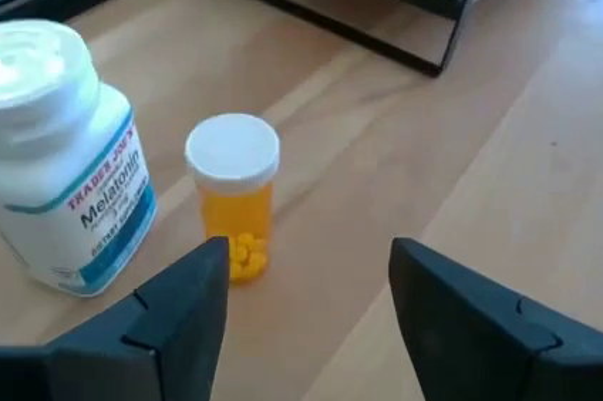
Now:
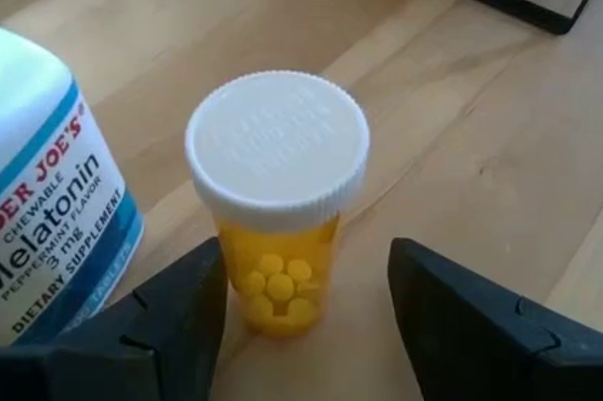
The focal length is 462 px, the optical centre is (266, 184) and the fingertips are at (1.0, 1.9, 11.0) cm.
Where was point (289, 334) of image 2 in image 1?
[249, 277]
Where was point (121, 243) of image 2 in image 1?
[146, 212]
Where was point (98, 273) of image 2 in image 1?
[134, 228]
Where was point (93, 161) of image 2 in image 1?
[136, 154]
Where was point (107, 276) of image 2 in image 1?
[136, 231]
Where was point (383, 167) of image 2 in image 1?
[312, 164]
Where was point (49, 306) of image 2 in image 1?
[109, 242]
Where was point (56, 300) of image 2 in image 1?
[112, 239]
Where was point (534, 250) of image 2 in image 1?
[409, 214]
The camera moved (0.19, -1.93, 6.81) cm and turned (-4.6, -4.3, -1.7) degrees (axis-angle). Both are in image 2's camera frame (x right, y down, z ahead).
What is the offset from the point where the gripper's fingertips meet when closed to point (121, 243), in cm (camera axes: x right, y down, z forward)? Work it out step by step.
Match in image 1: (146, 212)
Lens distortion: small
Without the rotation = (146, 212) rotated by (4.6, 4.3, 1.7) degrees = (182, 172)
Parallax in y = 172 - 243 = -71 px
Pixels from centre = 172 - 184 = -12 px
Depth = (focal length * move down - pixels from centre * move ahead) / parallax = (462 * (-1.93) - (-12) * 6.81) / (-71) = (-891.66 - (-81.72)) / (-71) = -809.94 / (-71) = 11.4 cm
Right of the camera = (x - centre x) * depth / focal length = (121 - 266) * 11.4 / 462 = -3.6 cm
Down from the camera = (y - centre y) * depth / focal length = (243 - 184) * 11.4 / 462 = 1.5 cm
From the fingertips = (right, down, depth) - fingertips = (-3.6, 1.5, 11.4) - (1.0, 1.9, 11.0) = (-4.6, -0.4, 0.4) cm
Would the fingertips close on that exact spot? maybe
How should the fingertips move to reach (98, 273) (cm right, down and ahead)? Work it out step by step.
Match in image 1: (134, 228)
Lens distortion: small
Without the rotation = (134, 228) rotated by (4.6, 4.3, 1.7) degrees = (171, 187)
Parallax in y = 187 - 273 = -86 px
Pixels from centre = 187 - 184 = 3 px
Depth = (focal length * move down - pixels from centre * move ahead) / parallax = (462 * (-1.93) - 3 * 6.81) / (-86) = (-891.66 - 20.43) / (-86) = -912.09 / (-86) = 10.6 cm
Right of the camera = (x - centre x) * depth / focal length = (98 - 266) * 10.6 / 462 = -3.9 cm
Down from the camera = (y - centre y) * depth / focal length = (273 - 184) * 10.6 / 462 = 2.0 cm
From the fingertips = (right, down, depth) - fingertips = (-3.9, 2.0, 10.6) - (1.0, 1.9, 11.0) = (-4.9, 0.1, -0.4) cm
Would the fingertips close on that exact spot? maybe
